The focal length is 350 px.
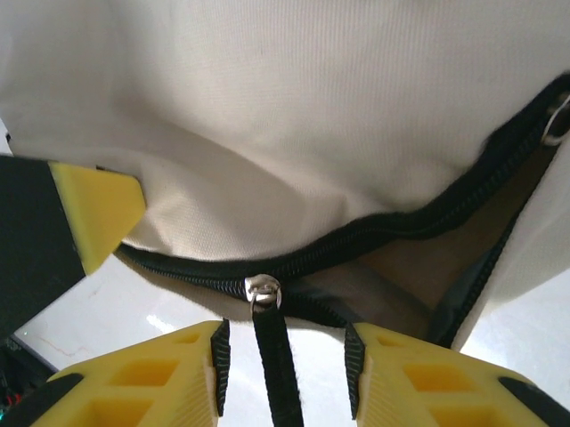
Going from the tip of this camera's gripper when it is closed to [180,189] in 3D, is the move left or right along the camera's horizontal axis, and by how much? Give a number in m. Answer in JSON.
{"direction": "left", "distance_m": 0.040}

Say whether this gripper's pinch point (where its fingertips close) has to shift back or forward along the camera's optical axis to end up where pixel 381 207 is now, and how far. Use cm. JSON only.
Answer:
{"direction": "forward", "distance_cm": 2.3}

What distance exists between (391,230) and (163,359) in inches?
3.08

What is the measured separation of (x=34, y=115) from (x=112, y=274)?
0.124m

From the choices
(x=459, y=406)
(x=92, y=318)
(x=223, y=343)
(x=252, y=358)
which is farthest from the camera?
(x=92, y=318)

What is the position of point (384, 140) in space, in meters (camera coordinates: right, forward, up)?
(0.031, 0.106, 0.022)

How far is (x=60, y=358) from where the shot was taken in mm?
287

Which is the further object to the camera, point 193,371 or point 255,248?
point 255,248

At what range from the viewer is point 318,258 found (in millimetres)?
120

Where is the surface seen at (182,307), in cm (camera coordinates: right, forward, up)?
(-6.2, 21.7, -5.9)

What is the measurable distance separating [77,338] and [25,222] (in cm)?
21.8

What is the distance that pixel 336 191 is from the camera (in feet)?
0.390

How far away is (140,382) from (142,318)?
0.178m

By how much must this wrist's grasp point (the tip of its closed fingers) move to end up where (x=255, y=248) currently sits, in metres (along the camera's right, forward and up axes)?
(-0.011, 0.029, 0.021)

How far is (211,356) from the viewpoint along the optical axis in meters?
0.078

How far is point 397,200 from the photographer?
0.113 m

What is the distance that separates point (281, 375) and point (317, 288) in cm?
3.8

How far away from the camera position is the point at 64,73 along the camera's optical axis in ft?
0.490

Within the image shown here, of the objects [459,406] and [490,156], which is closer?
[459,406]

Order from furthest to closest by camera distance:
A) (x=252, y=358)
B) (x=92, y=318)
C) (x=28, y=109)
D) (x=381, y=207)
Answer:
(x=92, y=318) → (x=252, y=358) → (x=28, y=109) → (x=381, y=207)

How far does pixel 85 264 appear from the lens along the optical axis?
0.347 feet

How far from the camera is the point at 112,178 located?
0.114m

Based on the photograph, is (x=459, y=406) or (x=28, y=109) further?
(x=28, y=109)

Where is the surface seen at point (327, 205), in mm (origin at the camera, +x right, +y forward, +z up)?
(15, 120, 2)

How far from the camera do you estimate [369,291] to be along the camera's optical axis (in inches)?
5.09

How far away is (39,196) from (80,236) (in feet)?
0.051

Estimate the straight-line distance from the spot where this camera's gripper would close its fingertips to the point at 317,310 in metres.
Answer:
0.032
